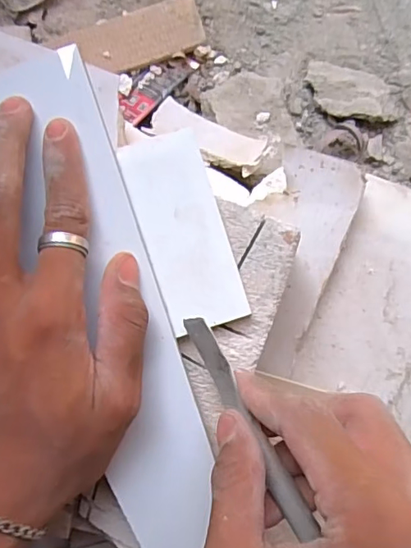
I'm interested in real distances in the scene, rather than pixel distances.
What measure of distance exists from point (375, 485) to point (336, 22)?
41.8 centimetres

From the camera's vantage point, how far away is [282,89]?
0.442m

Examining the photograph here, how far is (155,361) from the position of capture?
0.249 metres

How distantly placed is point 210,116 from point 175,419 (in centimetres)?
27.7

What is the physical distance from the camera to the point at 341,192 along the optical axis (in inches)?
12.90

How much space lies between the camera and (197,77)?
0.458m

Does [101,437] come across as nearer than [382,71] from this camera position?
Yes

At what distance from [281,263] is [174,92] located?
0.258 m

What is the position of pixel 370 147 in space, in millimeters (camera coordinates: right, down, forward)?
(143, -110, 452)

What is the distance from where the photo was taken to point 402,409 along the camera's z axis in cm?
34.0

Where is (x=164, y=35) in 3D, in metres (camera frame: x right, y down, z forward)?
(-0.036, -0.209, 0.451)

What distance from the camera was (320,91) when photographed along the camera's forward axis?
446 millimetres

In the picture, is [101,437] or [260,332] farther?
[260,332]

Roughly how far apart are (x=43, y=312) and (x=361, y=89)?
1.158ft

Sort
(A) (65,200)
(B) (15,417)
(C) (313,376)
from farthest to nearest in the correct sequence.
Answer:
(C) (313,376) > (A) (65,200) > (B) (15,417)

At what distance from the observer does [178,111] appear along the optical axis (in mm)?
445

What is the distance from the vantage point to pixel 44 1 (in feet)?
1.543

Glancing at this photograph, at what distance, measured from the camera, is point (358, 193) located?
32.4cm

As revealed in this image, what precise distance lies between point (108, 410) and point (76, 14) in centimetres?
39.9

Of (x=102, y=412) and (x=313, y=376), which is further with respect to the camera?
(x=313, y=376)

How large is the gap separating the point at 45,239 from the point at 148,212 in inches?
2.07

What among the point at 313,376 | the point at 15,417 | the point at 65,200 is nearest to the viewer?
the point at 15,417

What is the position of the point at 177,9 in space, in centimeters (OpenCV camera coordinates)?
(-2.5, -23.2, 45.1)
